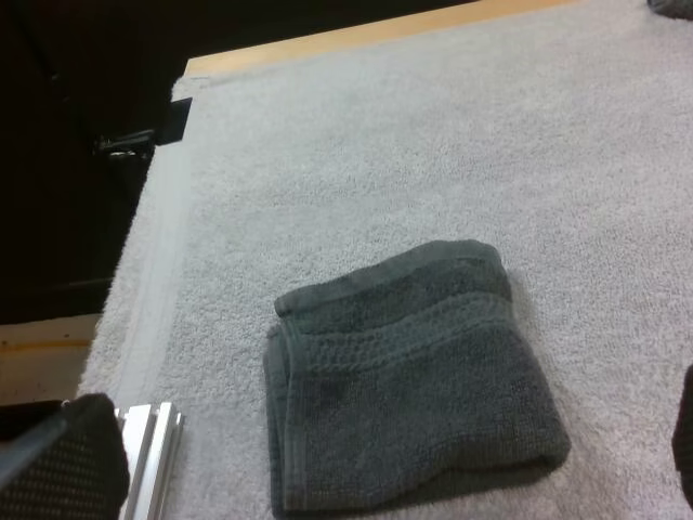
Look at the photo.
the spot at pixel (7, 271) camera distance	1.342 meters
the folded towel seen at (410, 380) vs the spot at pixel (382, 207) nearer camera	the folded towel seen at (410, 380)
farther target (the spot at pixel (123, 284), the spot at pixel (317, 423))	the spot at pixel (123, 284)
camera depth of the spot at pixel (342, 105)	0.571 meters
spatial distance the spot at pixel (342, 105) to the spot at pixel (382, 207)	0.146 meters
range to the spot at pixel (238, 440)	0.358 meters
